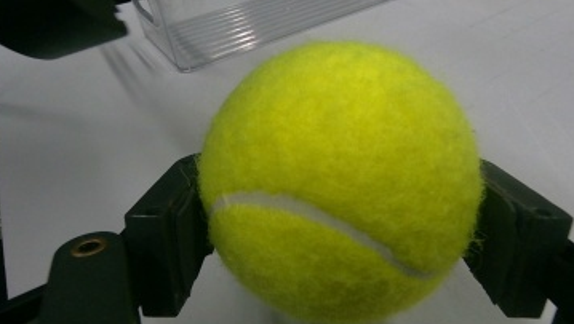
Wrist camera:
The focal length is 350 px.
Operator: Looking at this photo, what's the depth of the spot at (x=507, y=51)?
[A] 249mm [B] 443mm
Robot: A
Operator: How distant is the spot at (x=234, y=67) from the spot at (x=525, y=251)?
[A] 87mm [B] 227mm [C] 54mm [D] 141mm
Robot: B
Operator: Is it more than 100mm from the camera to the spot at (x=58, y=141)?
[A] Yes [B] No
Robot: A
